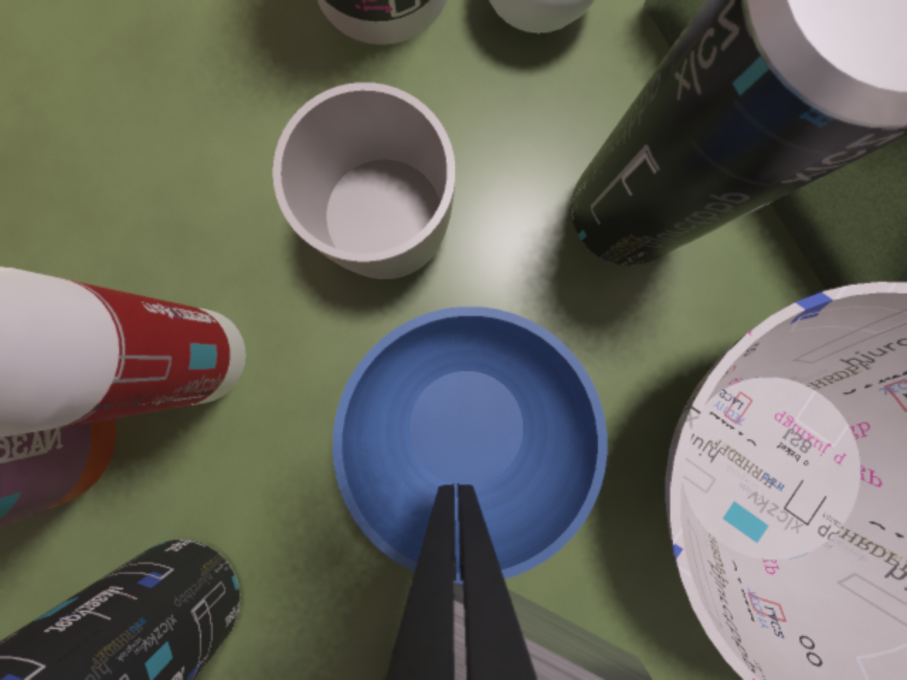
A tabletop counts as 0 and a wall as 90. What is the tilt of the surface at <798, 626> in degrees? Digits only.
62
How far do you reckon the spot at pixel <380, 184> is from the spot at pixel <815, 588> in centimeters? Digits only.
26
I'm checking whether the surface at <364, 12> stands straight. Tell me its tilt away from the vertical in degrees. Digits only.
0
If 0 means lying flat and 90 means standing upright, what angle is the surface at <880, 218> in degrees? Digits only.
90
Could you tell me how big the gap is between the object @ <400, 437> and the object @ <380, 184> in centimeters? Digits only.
2
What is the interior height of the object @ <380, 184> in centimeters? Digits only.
5
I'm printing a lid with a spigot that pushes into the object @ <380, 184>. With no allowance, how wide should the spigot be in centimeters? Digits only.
6
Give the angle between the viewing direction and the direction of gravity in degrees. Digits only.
3
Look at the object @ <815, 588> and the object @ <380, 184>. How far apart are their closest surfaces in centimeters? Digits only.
10
